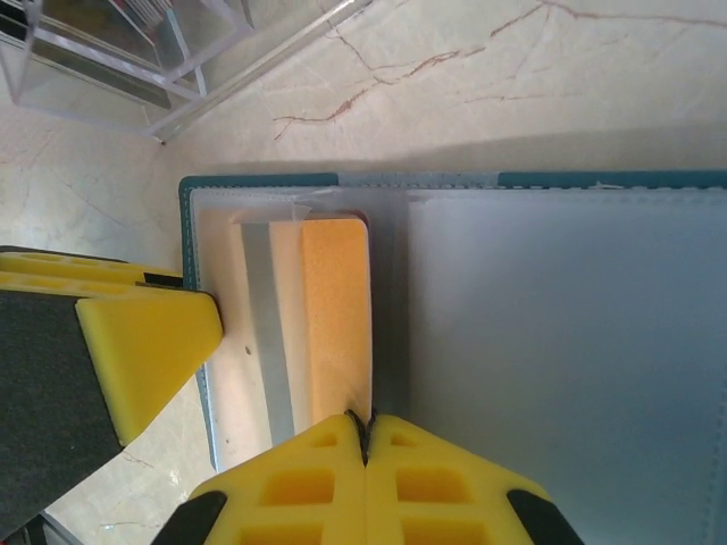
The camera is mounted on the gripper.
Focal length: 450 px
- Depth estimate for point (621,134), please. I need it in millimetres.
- 75 millimetres
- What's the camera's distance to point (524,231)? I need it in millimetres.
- 82 millimetres
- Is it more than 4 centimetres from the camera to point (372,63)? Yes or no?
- yes
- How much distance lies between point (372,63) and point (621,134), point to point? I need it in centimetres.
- 5.3 centimetres
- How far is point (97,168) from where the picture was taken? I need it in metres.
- 0.177 metres
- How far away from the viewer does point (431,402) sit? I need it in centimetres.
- 10.3 centimetres
